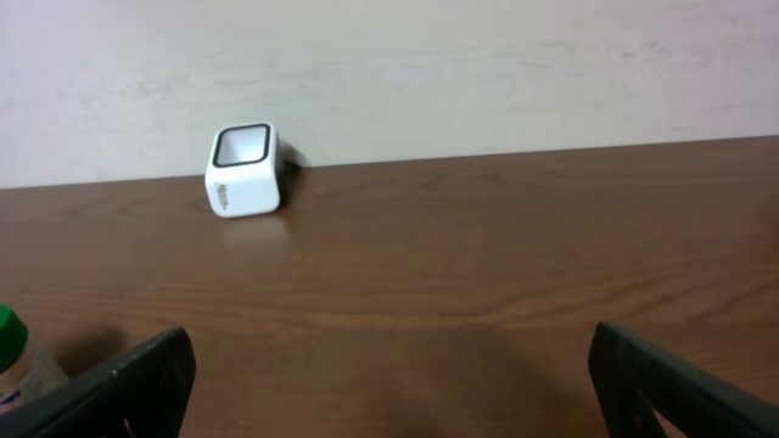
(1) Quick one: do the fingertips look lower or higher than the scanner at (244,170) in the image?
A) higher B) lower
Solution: B)
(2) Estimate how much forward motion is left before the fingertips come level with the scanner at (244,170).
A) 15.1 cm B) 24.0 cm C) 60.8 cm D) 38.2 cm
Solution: D)
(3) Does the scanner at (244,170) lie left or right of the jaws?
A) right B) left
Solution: B)
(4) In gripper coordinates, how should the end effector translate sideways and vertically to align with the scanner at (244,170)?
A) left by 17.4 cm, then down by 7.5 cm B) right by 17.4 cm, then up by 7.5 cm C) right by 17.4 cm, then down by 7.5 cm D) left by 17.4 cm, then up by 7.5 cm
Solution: A)
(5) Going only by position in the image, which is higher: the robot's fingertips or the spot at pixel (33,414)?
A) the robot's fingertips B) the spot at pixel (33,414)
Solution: A)
